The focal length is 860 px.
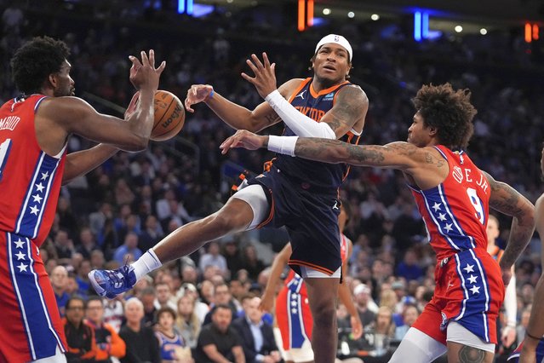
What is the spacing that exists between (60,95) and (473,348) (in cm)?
284

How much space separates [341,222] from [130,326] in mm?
2958

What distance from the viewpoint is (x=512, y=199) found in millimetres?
5711

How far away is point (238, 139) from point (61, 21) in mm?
16937

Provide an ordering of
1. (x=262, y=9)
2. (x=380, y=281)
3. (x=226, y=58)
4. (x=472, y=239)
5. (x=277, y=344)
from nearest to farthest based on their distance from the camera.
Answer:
(x=472, y=239) < (x=277, y=344) < (x=380, y=281) < (x=226, y=58) < (x=262, y=9)

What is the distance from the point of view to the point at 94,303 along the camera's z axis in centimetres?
966

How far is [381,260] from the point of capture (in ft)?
53.2

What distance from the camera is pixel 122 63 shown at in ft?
65.6

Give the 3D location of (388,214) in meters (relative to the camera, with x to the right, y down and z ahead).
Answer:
(2.66, 0.75, 19.53)

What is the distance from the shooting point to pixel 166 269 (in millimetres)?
12336

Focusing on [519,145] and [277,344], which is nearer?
[277,344]

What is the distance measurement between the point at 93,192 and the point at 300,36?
1142 cm

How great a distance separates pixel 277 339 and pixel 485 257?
5883 millimetres

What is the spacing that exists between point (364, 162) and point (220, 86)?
16620 mm

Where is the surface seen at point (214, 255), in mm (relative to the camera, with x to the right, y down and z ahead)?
(-962, 1242, 14453)

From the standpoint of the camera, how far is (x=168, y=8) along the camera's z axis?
83.0ft

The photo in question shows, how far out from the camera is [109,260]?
13.3 meters

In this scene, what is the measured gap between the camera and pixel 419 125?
5.57 meters

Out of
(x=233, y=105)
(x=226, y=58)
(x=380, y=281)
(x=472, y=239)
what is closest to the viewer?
(x=472, y=239)

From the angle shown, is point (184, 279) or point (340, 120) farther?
point (184, 279)

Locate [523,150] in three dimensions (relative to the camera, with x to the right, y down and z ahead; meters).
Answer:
(7.38, -0.91, 25.09)

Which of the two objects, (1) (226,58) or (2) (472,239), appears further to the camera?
(1) (226,58)

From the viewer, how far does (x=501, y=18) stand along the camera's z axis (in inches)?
1216
